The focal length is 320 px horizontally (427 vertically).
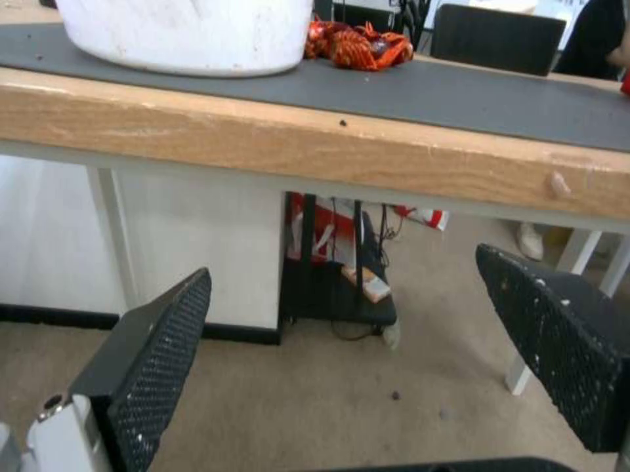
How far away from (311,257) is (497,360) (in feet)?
2.427

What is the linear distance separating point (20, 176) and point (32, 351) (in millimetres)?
410

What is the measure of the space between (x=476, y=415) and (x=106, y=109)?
1139 mm

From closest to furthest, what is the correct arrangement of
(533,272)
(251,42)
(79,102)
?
(533,272)
(79,102)
(251,42)

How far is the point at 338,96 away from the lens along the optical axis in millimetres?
220

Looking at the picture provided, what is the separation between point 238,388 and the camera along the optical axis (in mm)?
974

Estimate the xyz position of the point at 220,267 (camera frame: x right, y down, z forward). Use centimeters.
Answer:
(-28.7, 6.2, 97.8)

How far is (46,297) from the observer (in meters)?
1.016

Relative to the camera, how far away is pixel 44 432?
0.188 feet

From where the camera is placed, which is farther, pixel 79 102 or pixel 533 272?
pixel 79 102

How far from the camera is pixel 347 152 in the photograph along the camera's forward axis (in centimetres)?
16.6

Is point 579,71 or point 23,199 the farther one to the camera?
point 579,71

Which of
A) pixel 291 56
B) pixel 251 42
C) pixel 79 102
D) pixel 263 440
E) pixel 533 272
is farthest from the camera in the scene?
pixel 263 440

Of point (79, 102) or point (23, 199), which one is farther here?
point (23, 199)

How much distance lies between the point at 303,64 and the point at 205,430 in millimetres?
817

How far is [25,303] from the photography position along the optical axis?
1023 millimetres

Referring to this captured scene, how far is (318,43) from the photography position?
353mm

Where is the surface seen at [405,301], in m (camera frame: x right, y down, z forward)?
(0.381, 0.194, 1.343)

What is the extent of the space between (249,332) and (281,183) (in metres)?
0.954

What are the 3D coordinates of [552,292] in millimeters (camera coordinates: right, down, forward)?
(64, 10, 85)

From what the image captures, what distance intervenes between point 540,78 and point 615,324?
2.141 ft

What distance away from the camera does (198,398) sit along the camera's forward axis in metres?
0.938

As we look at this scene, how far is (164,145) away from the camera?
16.4 cm
